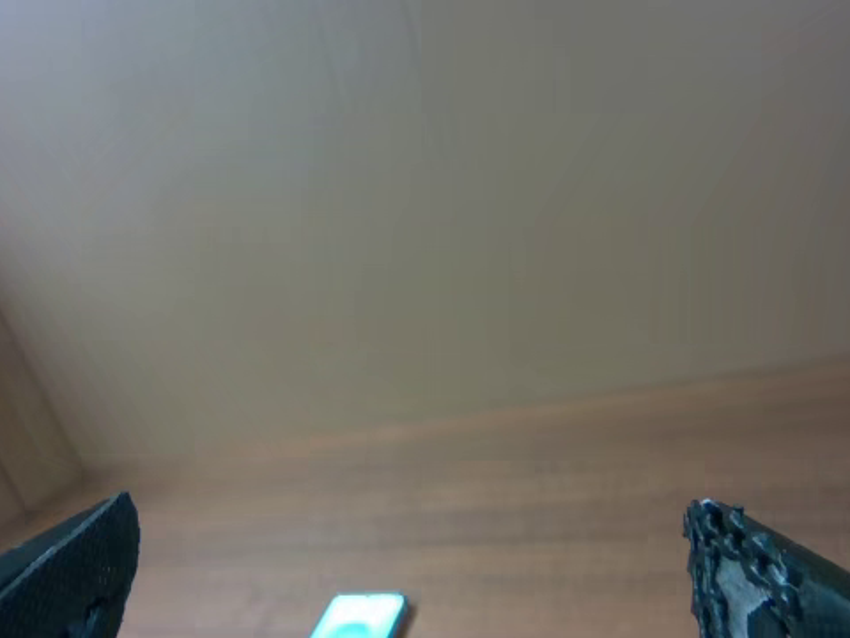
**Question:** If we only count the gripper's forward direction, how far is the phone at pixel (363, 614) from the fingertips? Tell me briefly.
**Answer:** The phone at pixel (363, 614): 223 mm.

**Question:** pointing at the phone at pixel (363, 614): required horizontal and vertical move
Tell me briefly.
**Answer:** 40 mm to the left and 306 mm down, roughly.

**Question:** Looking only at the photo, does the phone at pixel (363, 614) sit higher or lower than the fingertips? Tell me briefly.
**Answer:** The phone at pixel (363, 614) is lower in the photo.

